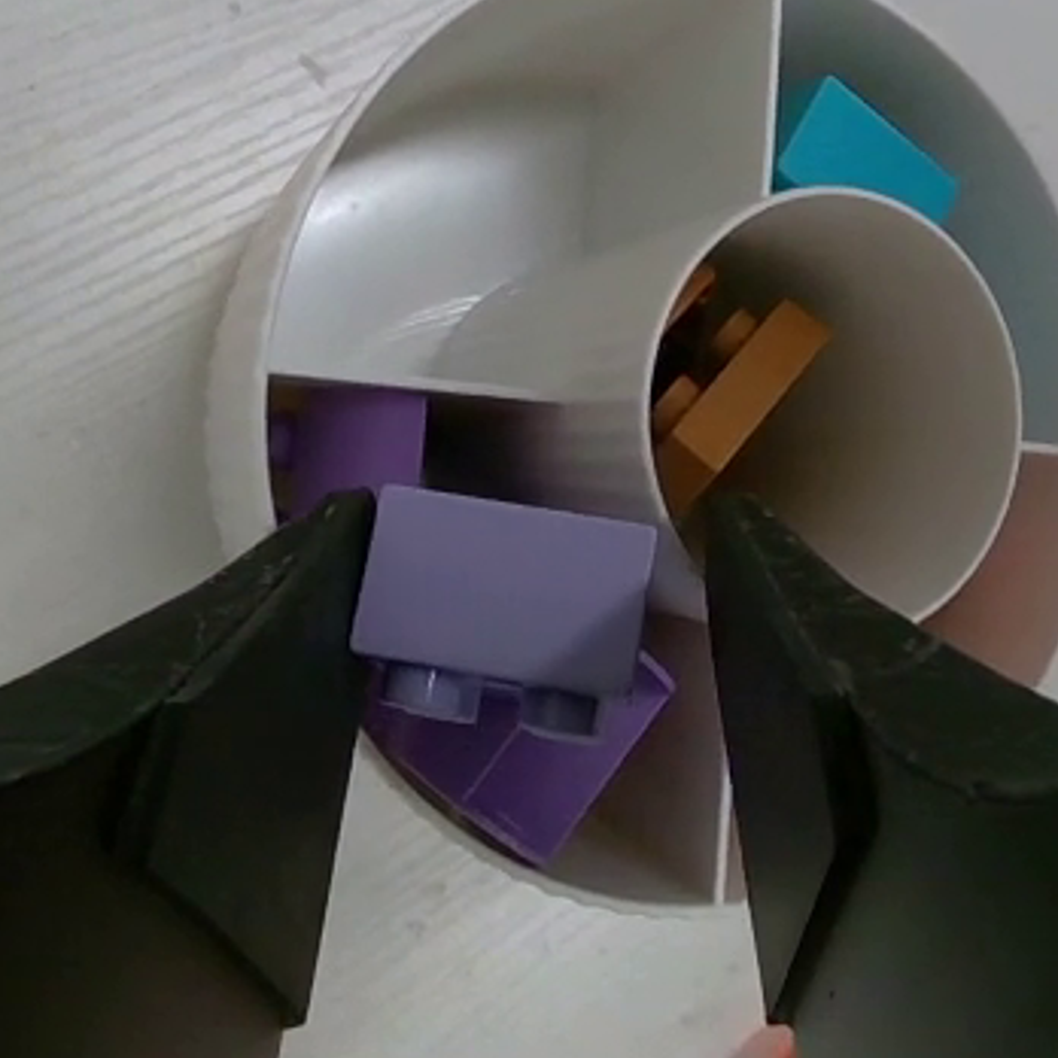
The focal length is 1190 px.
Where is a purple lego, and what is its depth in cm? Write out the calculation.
Position in the image: (487, 591)
Edges: (358, 592), (641, 637)
Apparent span = sqrt((641 - 358)^2 + (637 - 592)^2) = 287 px
Real span: about 3.2 cm
Depth = focal length * real span / apparent span = 1190 * 3.2 / 287 = 13.3 cm
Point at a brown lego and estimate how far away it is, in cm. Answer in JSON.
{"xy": [791, 338], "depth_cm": 18.4}
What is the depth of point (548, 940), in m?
0.262
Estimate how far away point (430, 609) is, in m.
0.133
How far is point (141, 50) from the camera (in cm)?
23.6
